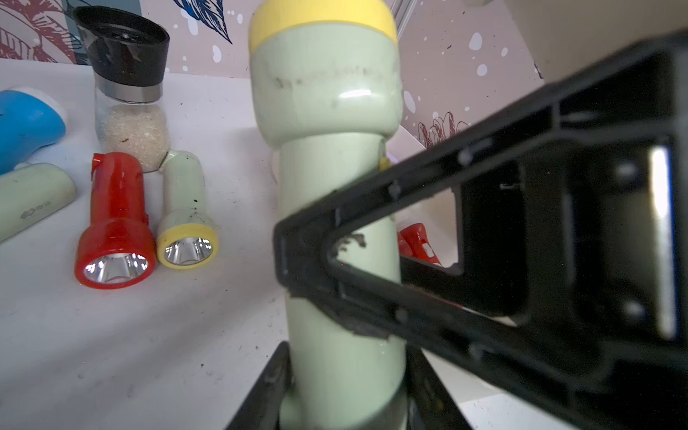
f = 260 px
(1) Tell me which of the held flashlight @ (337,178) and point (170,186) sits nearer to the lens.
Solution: The held flashlight @ (337,178)
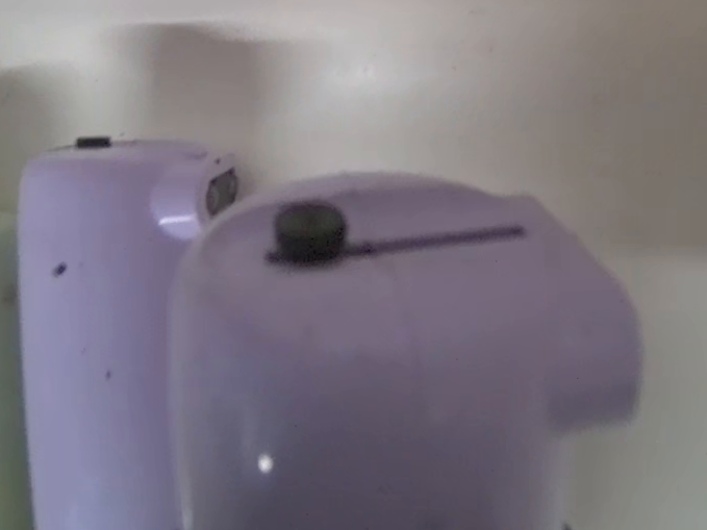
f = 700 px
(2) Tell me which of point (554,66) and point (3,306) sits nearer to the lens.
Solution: Point (554,66)
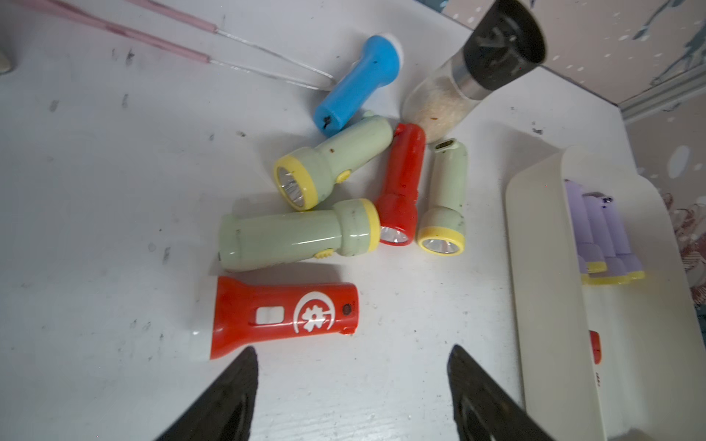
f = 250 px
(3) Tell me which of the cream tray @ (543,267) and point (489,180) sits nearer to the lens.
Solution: The cream tray @ (543,267)
